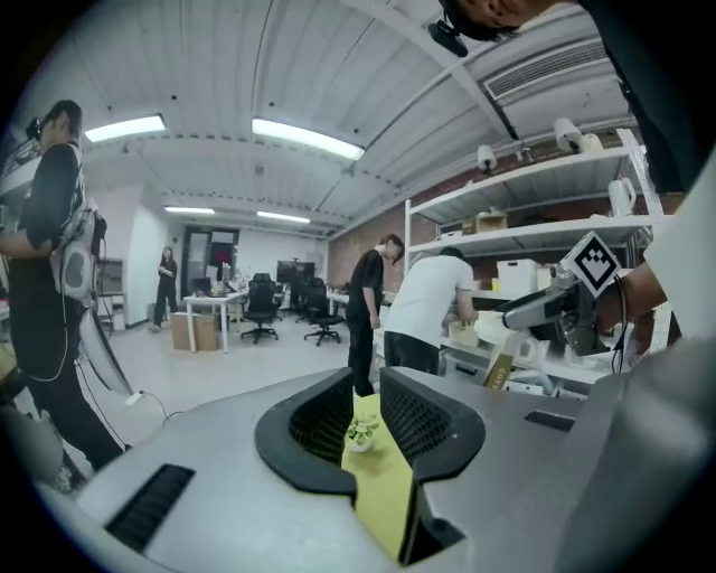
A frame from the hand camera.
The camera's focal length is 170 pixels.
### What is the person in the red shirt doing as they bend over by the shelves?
The shirt is white, not red; they're reaching toward the shelf.

### how far away is the small plant at (361, 431) from the camera in this shot
Round it.
~0.3m.

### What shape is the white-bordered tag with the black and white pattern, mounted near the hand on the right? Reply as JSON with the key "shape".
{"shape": "square"}

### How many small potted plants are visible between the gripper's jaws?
One

### Which is at a greater distance from the camera, pixel (432, 133) or pixel (312, 131)?
Pixel (432, 133).

### Depth-wise, which is further back, pixel (289, 309) or pixel (451, 197)?
Pixel (289, 309).

